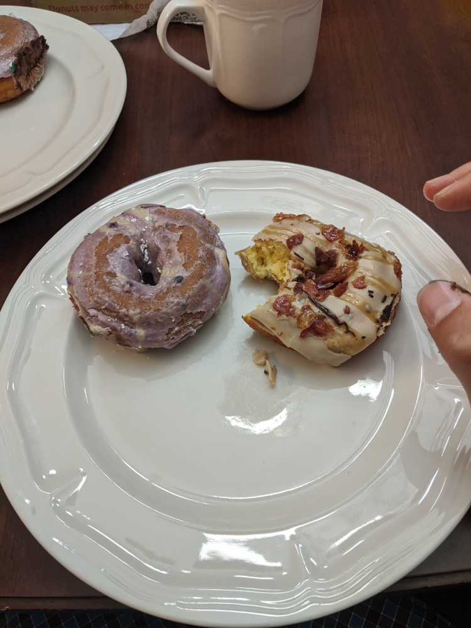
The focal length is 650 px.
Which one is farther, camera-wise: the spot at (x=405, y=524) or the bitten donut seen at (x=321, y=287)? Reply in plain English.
The more distant is the bitten donut seen at (x=321, y=287).
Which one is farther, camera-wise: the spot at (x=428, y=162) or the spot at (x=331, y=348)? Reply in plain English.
The more distant is the spot at (x=428, y=162).
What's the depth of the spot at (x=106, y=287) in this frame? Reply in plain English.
It's 33.3 cm away.
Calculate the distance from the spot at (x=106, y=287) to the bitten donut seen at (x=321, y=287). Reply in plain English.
Approximately 11.1 cm.
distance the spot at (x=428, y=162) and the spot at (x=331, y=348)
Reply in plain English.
Around 17.8 cm.
